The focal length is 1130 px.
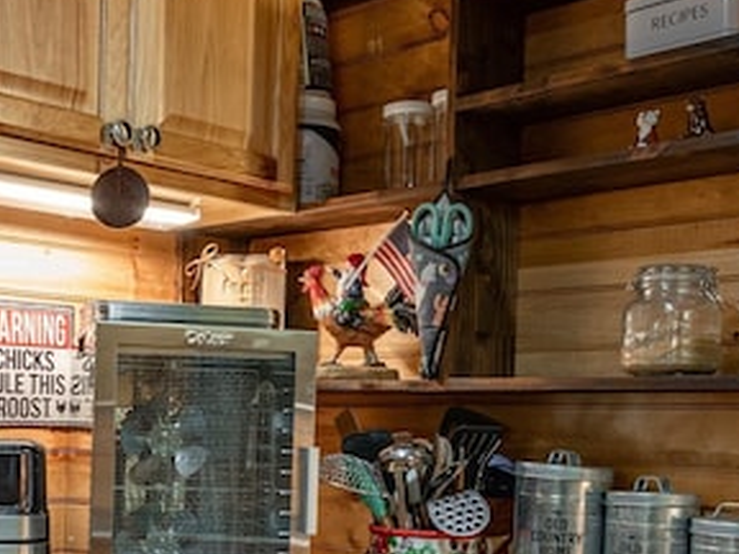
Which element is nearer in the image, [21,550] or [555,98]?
[21,550]

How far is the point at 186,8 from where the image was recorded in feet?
6.23

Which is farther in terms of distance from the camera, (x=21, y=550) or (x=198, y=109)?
(x=198, y=109)

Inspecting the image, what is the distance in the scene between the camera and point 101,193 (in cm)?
178

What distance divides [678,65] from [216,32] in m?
0.73

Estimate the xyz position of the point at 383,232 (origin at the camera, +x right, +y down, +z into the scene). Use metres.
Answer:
(0.02, -0.08, 2.15)

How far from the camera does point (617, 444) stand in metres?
1.89

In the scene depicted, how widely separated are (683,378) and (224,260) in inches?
36.2

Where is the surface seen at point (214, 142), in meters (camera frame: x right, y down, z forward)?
(-0.26, -0.23, 1.93)

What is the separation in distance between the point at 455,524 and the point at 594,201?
1.93 ft

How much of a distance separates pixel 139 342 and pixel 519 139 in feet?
2.52

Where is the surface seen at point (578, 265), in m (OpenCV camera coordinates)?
(0.34, -0.01, 1.98)

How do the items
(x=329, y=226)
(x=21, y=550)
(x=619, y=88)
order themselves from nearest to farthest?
(x=21, y=550)
(x=619, y=88)
(x=329, y=226)

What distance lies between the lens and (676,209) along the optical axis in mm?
1888

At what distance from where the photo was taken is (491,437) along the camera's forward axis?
190 centimetres

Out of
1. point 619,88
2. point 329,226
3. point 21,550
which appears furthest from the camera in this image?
point 329,226

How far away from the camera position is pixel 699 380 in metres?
1.64

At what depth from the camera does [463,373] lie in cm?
191

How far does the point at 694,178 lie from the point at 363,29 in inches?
29.0

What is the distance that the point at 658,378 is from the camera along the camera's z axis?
1.68 metres

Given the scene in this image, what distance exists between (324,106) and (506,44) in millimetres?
335

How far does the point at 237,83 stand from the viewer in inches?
77.9
